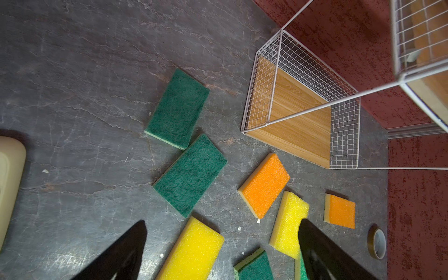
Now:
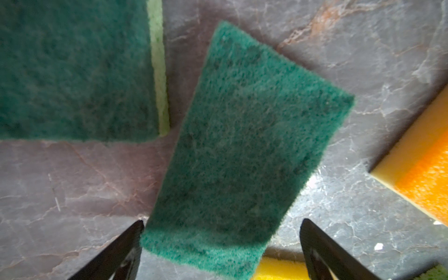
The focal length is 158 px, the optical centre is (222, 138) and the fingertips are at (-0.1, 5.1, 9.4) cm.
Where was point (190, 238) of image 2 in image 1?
[173, 188]
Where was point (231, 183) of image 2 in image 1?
[193, 172]
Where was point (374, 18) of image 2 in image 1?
[240, 145]
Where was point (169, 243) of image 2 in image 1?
[165, 188]
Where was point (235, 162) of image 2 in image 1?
[196, 166]
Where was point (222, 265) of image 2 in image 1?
[180, 205]
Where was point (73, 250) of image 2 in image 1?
[114, 184]
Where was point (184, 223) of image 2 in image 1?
[174, 181]
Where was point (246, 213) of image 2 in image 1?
[194, 185]
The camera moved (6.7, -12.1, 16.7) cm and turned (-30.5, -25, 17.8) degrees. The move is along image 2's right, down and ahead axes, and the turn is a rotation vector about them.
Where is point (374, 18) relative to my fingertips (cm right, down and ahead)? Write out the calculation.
In image 1: (240, 145)
Lens distortion: small
Without the rotation = (240, 145) rotated by (30.5, 25, -17.8) degrees = (315, 24)
Parallax in x = 315 − 374 = -59 px
Pixels from centre = 315 − 222 = 93 px
Depth = (focal length × move right − pixels from centre × move ahead) / parallax = (158 × 6.7 − 93 × 16.7) / (-59) = (1058.6 − 1553.1) / (-59) = -494.5 / (-59) = 8.4 cm
Right of the camera ≈ 8.1 cm
Down from the camera ≈ -6.1 cm
From the fingertips = (right, down, depth) − fingertips = (8.1, -6.1, 8.4) − (-0.1, 5.1, 9.4) = (8.2, -11.2, -1.0) cm
Is that point where the fingertips would close? no
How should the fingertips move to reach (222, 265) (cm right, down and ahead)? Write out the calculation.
In image 1: (180, 205)
Lens distortion: small
Without the rotation = (180, 205) rotated by (30.5, 25, -17.8) degrees = (259, 115)
Parallax in y = 115 − 265 = -150 px
Pixels from centre = 115 − 138 = -23 px
Depth = (focal length × move down − pixels from centre × move ahead) / parallax = (158 × (-12.1) − (-23) × 16.7) / (-150) = (-1911.8 − (-384.1)) / (-150) = -1527.7 / (-150) = 10.2 cm
Right of the camera ≈ 0.0 cm
Down from the camera ≈ 7.6 cm
From the fingertips = (right, down, depth) − fingertips = (0.0, 7.6, 10.2) − (-0.1, 5.1, 9.4) = (0.1, 2.5, 0.8) cm
Is that point where the fingertips would close? no
